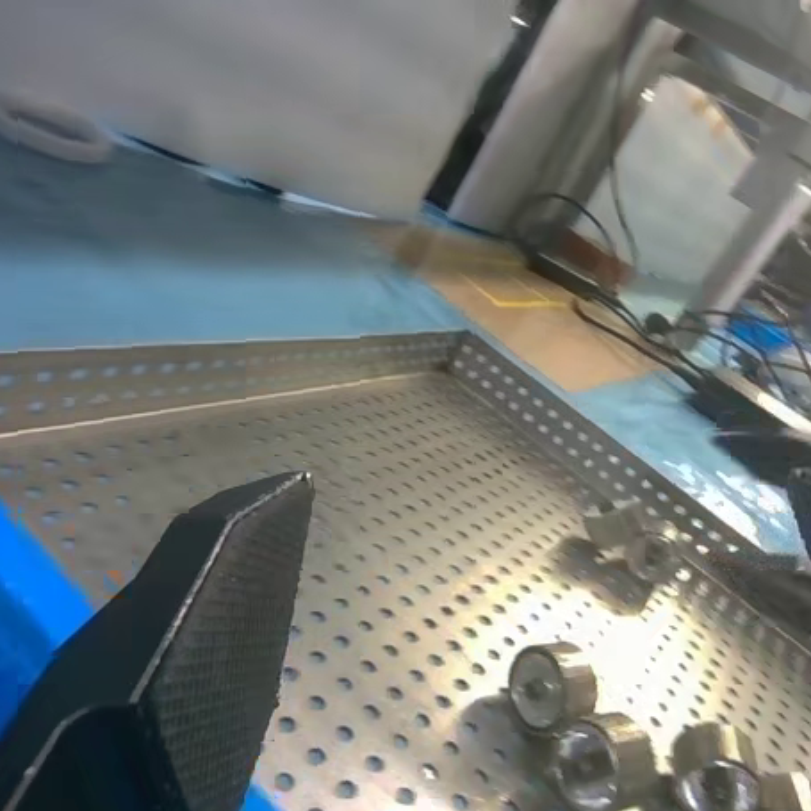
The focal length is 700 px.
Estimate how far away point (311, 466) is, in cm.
34.6
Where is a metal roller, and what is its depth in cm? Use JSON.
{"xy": [551, 676], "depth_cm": 26.6}
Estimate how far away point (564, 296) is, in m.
1.023
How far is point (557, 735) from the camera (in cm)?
26.0
